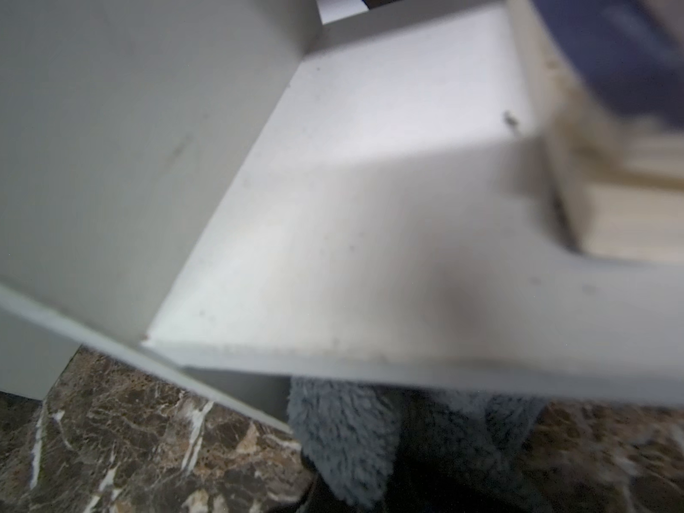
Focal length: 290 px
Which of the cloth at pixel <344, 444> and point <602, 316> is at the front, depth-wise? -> point <602, 316>
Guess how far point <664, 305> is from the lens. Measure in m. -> 0.033 m
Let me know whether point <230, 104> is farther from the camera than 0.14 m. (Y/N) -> N
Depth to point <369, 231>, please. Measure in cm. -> 5.5 cm
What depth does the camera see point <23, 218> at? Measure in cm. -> 4.2 cm
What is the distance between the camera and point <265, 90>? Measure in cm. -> 9.7 cm
